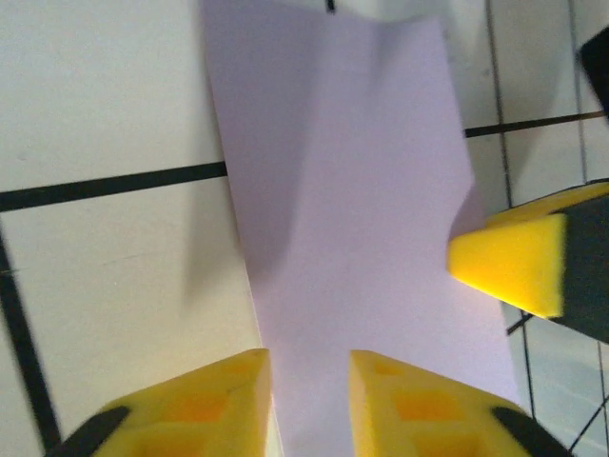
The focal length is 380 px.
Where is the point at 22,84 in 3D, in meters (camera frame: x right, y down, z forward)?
(-0.057, -0.030, 0.075)

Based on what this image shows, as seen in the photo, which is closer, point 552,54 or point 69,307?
point 69,307

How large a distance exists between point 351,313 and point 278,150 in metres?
0.059

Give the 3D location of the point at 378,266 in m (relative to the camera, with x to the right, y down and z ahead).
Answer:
(0.027, 0.013, 0.134)

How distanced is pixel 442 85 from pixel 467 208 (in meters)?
0.054

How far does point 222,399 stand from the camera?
0.071 m

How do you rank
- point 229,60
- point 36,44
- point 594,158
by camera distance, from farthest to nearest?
point 594,158 → point 229,60 → point 36,44

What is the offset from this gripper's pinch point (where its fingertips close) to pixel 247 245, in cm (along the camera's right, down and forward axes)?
(-1.7, -3.0, 1.1)

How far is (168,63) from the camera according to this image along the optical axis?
0.092 metres

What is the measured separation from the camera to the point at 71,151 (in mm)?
80

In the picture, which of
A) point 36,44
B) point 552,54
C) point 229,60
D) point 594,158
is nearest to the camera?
point 36,44

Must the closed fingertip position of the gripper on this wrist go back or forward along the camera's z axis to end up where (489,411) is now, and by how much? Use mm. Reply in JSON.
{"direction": "back", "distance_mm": 31}

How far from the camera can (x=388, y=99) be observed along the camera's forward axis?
0.137 metres

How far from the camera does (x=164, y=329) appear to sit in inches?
3.62

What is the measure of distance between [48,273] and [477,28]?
0.624 ft

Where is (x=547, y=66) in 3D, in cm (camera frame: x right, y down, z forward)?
(13.9, -9.3, 21.1)

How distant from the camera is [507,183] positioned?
0.610ft

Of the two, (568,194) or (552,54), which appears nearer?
(568,194)

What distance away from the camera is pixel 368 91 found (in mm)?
131

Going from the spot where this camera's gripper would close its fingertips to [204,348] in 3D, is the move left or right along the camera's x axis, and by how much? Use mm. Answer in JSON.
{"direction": "left", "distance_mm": 27}

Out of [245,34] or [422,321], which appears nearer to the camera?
[245,34]

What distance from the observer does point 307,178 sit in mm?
116

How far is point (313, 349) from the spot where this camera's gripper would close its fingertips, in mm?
25

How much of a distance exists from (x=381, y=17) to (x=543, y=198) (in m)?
0.101

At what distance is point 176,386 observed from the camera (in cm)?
7.2

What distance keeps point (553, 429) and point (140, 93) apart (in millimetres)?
272

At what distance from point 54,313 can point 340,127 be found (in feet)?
0.308
